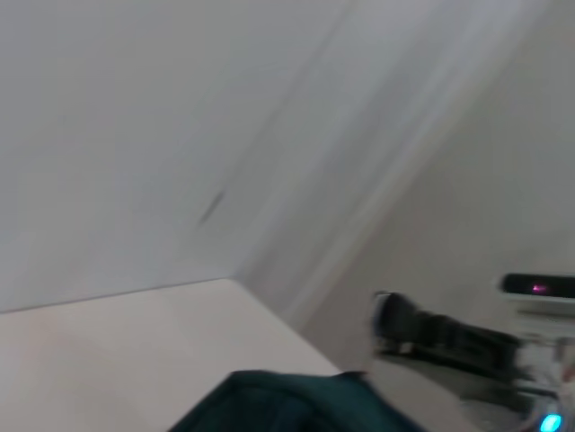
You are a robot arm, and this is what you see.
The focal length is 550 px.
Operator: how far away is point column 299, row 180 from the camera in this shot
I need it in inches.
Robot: It's about 33 in away.
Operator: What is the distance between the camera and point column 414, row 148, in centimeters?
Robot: The camera is 137 cm from point column 414, row 148.
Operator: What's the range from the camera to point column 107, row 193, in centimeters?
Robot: About 46 cm from the camera.
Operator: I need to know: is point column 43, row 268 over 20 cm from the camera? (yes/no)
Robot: yes
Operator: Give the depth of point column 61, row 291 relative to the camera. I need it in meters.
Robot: It's roughly 0.51 m from the lens.
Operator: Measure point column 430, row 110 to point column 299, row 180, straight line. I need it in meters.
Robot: I get 0.54 m.
